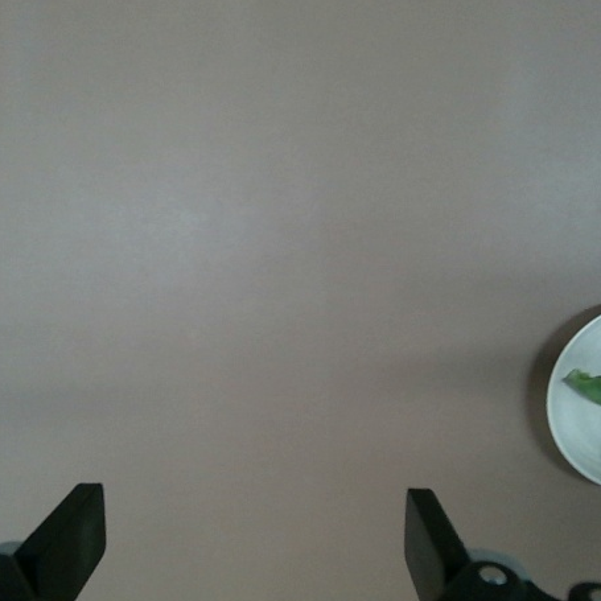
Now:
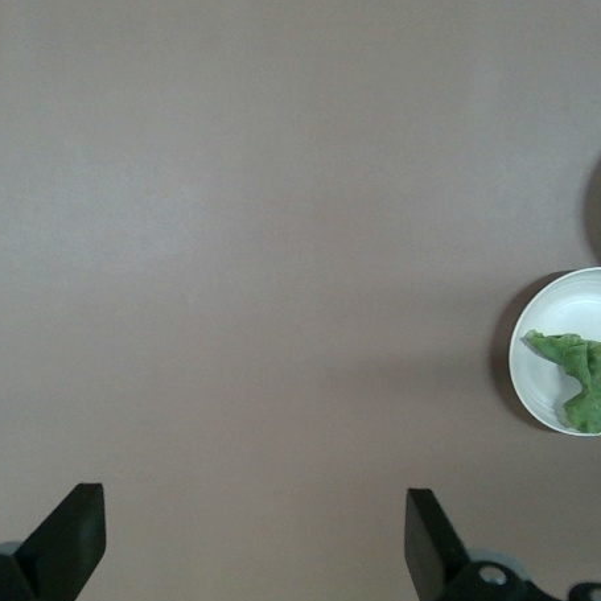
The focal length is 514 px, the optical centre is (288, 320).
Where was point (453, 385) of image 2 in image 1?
[483, 429]
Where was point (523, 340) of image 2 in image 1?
[565, 380]
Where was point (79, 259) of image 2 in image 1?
[80, 289]
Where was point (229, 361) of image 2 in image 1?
[234, 398]
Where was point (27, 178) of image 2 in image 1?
[27, 207]
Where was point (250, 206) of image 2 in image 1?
[254, 232]
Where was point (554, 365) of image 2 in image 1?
out of view
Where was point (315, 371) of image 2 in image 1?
[326, 411]
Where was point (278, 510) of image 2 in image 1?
[287, 559]
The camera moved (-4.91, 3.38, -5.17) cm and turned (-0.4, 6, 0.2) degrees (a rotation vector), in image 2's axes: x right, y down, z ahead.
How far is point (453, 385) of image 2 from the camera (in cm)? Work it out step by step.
Match in image 1: (483, 429)
Lens distortion: small
With the camera's turn undone = (483, 429) rotated by (0.4, -6, -0.2) degrees = (424, 421)
Disparity in y = 421 - 385 = 36 px
Pixels from centre = 421 - 320 = 101 px
Depth = (focal length * move down - pixels from centre * move ahead) / disparity = (514 * 3.38 - 101 * (-5.17)) / 36 = (1737.32 - (-522.17)) / 36 = 2259.49 / 36 = 62.8 cm
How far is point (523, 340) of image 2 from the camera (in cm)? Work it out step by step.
Match in image 1: (565, 380)
Lens distortion: small
With the camera's turn undone = (565, 380) rotated by (0.4, -6, -0.2) degrees = (499, 373)
Disparity in y = 373 - 340 = 33 px
Pixels from centre = 373 - 320 = 53 px
Depth = (focal length * move down - pixels from centre * move ahead) / disparity = (514 * 3.38 - 53 * (-5.17)) / 33 = (1737.32 - (-274.01)) / 33 = 2011.33 / 33 = 60.9 cm
